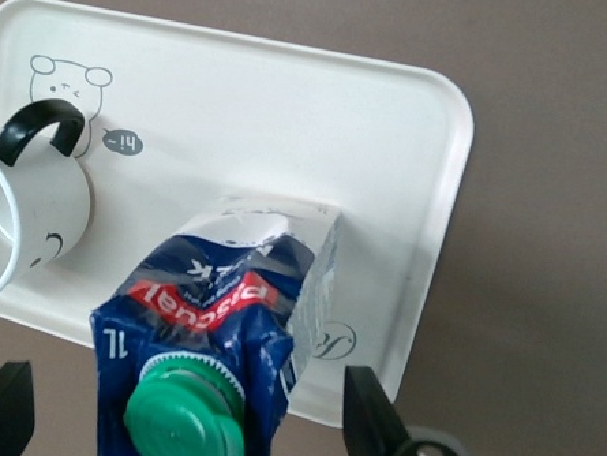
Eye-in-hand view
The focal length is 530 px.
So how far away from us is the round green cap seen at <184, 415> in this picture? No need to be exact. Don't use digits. Five inches.
